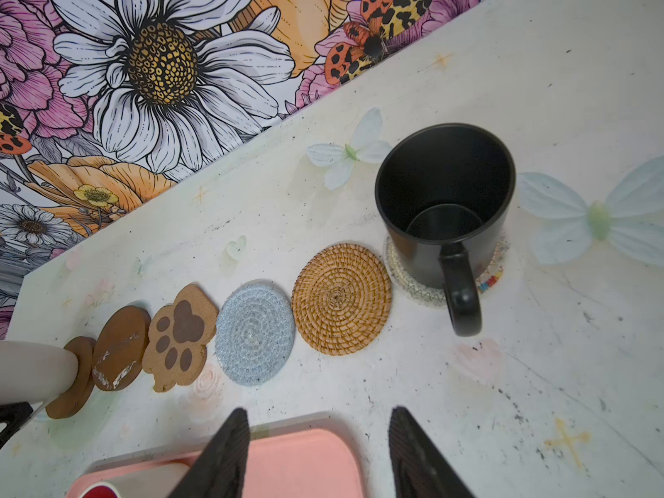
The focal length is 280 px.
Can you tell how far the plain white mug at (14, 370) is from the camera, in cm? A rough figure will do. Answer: 31 centimeters
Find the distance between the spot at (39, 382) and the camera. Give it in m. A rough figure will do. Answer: 0.34 meters
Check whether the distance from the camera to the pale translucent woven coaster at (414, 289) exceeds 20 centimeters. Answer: yes
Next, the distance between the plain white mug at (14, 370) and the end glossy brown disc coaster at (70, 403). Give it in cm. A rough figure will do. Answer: 9 centimeters
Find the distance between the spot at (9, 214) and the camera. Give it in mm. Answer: 495 millimeters
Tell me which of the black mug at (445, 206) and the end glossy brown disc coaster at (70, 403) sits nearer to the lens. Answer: the black mug
